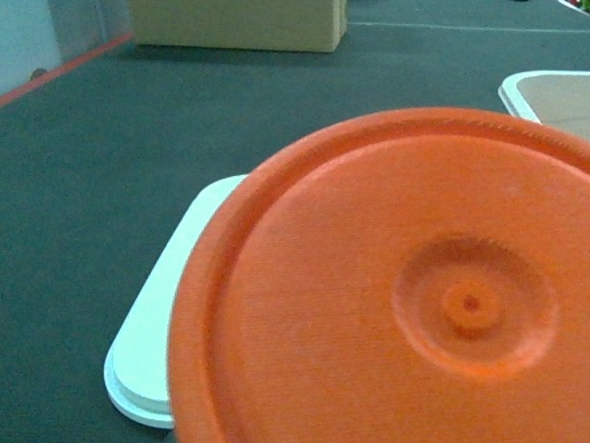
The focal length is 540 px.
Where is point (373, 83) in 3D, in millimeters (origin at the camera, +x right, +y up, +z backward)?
(148, 263, -1015)

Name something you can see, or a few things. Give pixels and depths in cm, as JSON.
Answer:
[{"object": "orange round disc-shaped capacitor", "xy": [470, 338], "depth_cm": 6.9}]

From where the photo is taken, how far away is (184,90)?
991 mm

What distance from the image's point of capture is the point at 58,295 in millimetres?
483

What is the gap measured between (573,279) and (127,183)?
64.7 centimetres

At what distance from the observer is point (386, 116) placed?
79 millimetres

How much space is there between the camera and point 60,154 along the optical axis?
0.75 m

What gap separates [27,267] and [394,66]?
0.84m

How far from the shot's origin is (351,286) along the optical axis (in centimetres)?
7.3

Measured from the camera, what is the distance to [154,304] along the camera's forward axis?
0.43 m

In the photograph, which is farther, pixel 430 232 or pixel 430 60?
pixel 430 60

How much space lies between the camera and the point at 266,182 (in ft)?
0.25

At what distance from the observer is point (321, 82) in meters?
1.03

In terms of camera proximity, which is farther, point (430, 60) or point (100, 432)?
point (430, 60)

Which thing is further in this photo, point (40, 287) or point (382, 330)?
point (40, 287)

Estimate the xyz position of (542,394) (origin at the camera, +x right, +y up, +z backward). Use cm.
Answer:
(3.1, -2.2, -6.5)

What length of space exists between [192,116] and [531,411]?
0.85 meters

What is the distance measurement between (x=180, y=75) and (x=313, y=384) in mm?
1071
